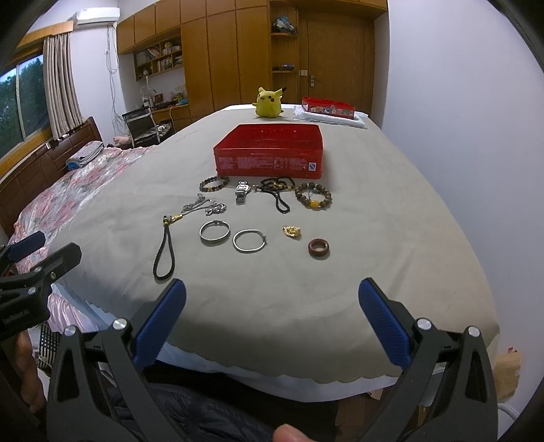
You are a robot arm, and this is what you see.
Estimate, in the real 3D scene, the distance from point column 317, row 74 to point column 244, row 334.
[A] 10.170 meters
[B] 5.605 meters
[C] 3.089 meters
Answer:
C
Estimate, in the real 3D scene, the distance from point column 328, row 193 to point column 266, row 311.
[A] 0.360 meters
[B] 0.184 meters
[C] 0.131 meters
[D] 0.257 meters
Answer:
D
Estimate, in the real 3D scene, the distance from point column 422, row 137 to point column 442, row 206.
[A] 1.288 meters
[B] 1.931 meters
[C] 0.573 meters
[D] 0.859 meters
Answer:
A
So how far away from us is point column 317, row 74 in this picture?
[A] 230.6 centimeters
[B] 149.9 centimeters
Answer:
A
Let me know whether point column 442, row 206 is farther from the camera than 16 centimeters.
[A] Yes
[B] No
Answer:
A
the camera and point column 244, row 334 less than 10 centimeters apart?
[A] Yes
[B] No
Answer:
B
